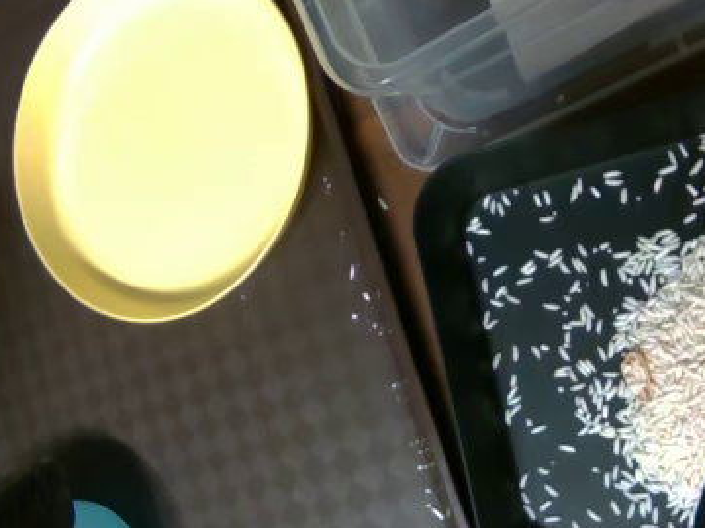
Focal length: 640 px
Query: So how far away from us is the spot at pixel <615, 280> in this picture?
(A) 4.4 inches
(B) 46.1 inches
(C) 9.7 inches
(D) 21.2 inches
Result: C
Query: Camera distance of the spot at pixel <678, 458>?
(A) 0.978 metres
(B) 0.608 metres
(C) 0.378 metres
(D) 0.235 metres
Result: D
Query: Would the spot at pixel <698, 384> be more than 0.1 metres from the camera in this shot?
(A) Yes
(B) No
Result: A
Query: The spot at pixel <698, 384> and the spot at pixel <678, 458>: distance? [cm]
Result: 3.0 centimetres
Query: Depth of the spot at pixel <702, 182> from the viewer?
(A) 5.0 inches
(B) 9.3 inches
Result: B
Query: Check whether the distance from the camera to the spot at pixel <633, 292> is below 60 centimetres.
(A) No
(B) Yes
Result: B
